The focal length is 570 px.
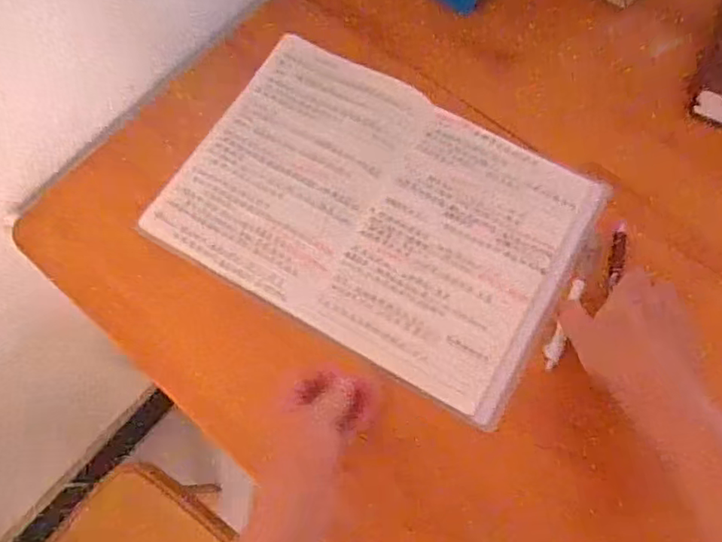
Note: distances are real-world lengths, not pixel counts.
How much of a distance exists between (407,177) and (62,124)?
335 millimetres

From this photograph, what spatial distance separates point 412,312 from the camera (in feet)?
1.65

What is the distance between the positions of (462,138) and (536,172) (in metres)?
0.08

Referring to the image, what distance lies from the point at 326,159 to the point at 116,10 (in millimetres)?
250

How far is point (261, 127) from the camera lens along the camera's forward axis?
57.0cm

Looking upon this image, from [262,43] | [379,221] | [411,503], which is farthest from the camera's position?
[262,43]

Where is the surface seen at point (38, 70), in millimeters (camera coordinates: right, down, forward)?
(-290, -181, 533)

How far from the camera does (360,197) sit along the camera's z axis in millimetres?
535

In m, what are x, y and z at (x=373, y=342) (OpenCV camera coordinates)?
(0.011, 0.062, 0.496)

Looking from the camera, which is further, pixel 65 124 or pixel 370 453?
pixel 65 124

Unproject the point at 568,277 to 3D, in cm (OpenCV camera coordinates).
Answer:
(18.5, 0.6, 49.8)

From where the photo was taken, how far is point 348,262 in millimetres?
519

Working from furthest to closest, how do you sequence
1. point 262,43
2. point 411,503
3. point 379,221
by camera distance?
1. point 262,43
2. point 379,221
3. point 411,503

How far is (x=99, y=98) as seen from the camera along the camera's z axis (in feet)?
1.91

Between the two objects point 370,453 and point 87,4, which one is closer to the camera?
point 370,453

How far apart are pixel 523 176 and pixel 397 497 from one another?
1.020 feet

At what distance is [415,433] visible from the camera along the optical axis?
478 mm

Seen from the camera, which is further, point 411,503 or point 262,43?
point 262,43

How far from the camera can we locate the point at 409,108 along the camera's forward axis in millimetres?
563

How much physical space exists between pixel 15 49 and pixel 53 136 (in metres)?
0.08

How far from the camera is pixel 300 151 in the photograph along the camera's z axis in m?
0.56

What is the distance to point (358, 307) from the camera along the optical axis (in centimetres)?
50.7

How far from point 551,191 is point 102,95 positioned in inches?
17.79
